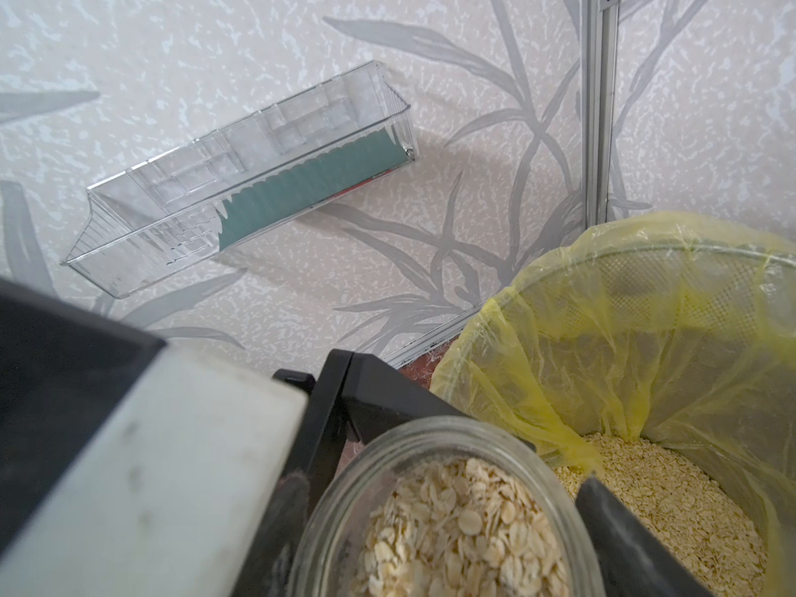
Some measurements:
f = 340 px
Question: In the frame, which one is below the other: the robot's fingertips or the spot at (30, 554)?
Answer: the spot at (30, 554)

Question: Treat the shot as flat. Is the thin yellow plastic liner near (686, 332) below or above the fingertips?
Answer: above

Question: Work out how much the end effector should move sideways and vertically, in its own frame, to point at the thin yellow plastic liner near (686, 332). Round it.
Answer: 20 centimeters to the right, 5 centimeters down

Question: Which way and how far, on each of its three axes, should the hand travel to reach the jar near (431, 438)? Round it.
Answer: 0 centimeters to the left, 1 centimeter up, 1 centimeter forward

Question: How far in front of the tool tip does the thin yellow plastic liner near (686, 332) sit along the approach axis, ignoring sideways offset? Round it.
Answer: 17 centimeters

